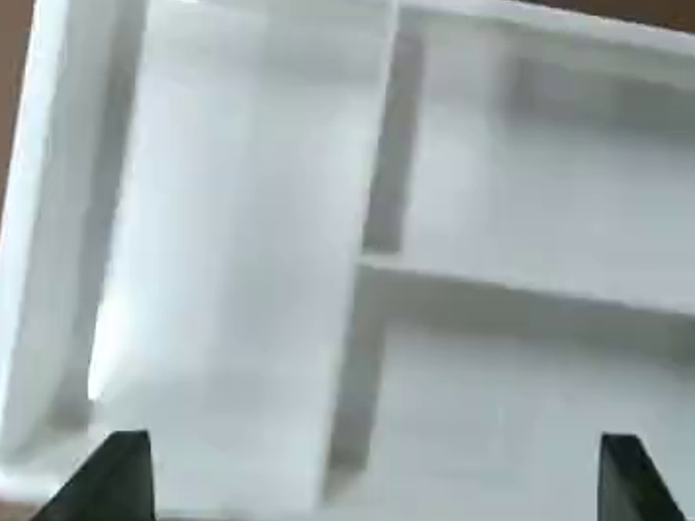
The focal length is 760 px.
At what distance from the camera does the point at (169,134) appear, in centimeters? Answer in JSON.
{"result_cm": 22.5}
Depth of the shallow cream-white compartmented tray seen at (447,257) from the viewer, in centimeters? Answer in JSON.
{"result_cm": 22.6}
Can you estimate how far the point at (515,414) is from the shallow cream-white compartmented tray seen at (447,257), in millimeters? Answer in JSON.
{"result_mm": 53}
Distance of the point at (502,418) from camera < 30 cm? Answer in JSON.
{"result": true}
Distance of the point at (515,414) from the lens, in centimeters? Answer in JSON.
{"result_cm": 23.2}
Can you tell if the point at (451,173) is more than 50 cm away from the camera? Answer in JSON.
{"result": false}
